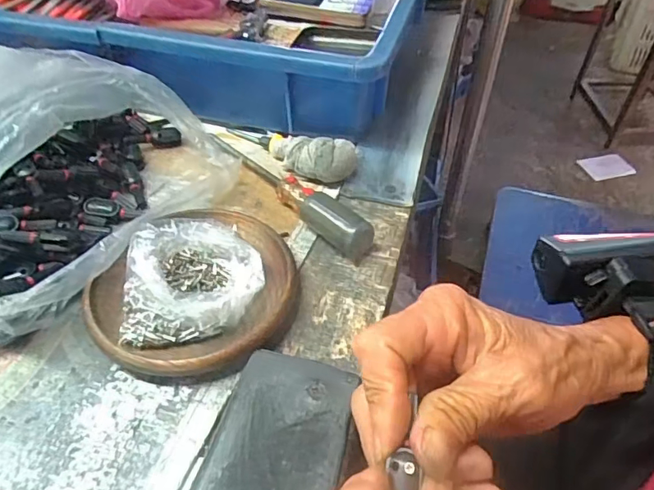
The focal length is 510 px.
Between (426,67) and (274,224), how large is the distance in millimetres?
239

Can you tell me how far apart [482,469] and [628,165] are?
151.7 centimetres

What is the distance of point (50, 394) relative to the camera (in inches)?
10.21

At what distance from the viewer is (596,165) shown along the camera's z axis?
144.3 cm

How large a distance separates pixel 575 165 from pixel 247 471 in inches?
58.07

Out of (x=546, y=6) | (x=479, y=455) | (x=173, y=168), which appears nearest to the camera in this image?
(x=479, y=455)

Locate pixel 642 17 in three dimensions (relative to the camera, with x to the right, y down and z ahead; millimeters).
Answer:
(1006, -727, 1625)

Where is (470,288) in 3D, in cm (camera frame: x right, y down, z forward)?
(32.2, 9.9, 114.3)

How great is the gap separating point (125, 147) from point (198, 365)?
216 mm

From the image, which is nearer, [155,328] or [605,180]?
[155,328]

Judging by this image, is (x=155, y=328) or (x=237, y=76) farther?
(x=237, y=76)

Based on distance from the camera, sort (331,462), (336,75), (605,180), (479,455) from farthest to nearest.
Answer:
(605,180)
(336,75)
(331,462)
(479,455)

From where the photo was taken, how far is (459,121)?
1.436 m

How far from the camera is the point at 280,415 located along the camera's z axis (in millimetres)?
238

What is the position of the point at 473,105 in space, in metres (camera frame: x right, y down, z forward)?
(0.421, -0.403, 1.466)

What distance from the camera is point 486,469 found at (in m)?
0.188

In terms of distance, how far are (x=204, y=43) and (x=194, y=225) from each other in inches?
5.81

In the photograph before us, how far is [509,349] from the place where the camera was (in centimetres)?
19.7

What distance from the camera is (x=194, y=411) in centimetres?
24.8

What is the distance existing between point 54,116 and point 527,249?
91.8cm

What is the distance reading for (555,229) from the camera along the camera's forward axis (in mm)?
1113

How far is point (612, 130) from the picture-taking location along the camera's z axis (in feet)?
4.947

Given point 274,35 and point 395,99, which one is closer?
point 395,99
